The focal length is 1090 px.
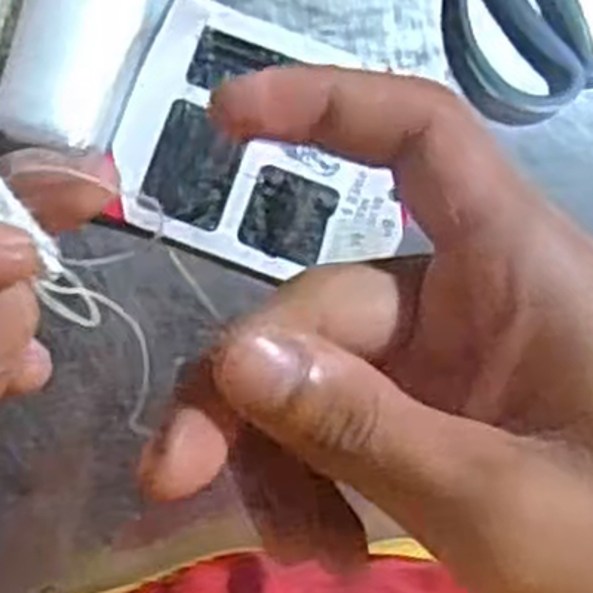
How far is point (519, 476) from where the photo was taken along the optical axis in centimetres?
20.6

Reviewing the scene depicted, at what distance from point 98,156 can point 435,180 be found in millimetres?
345

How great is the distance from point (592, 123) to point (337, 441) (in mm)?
387

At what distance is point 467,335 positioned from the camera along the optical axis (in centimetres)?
22.0

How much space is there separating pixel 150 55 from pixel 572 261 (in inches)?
14.37

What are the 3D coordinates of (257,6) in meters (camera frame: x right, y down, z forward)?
(-0.020, -0.149, 0.549)

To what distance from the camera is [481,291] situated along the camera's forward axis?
215mm

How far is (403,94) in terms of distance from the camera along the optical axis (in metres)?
0.222

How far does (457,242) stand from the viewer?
21.7 cm

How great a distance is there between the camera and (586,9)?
55.4 cm

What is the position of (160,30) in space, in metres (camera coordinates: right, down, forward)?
(-0.068, -0.133, 0.537)

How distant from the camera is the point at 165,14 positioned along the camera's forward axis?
53.8 centimetres

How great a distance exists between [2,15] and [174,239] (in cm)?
14.0

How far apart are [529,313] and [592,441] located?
0.086 feet

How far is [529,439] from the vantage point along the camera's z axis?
0.213 metres

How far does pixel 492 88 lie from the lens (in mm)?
557

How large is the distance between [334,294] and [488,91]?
1.178ft

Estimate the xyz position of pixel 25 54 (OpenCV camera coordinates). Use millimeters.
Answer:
(-133, -119, 529)
